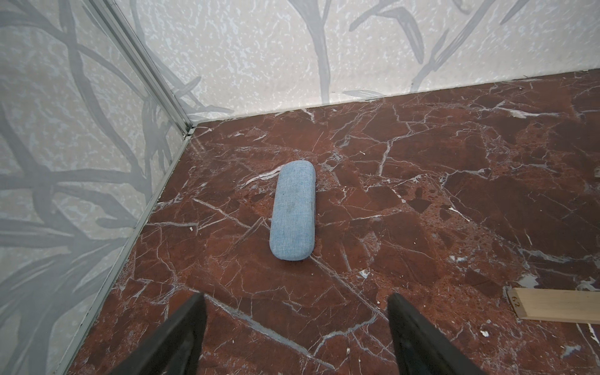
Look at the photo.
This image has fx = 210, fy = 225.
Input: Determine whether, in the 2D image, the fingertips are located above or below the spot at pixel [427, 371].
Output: Above.
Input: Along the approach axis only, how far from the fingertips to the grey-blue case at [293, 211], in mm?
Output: 187 mm.
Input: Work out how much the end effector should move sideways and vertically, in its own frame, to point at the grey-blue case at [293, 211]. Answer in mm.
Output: 5 mm left / 73 mm down.
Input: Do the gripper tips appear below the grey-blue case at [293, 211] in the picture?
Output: Yes.
